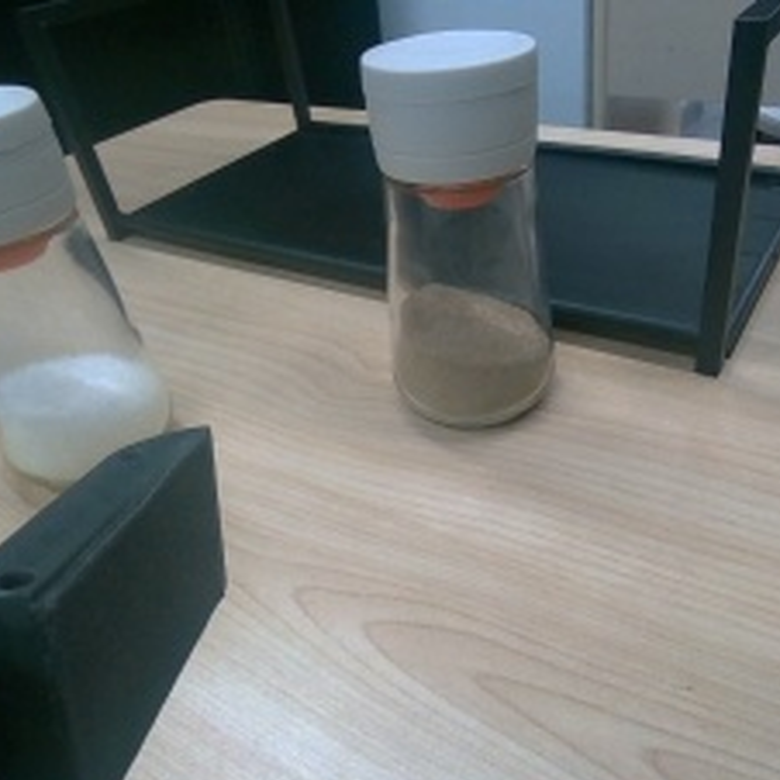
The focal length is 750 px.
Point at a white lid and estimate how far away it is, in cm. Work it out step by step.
Pixel: (450, 81)
Endpoints: (367, 106), (536, 106)
Size in the image = 536 - 367 = 169 px
Actual size ~ 5.5 cm
Depth = focal length * actual size / size in the image = 750 * 5.5 / 169 = 24.4 cm
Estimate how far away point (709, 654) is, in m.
0.219
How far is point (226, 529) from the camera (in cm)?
27.6
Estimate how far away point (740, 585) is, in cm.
23.8
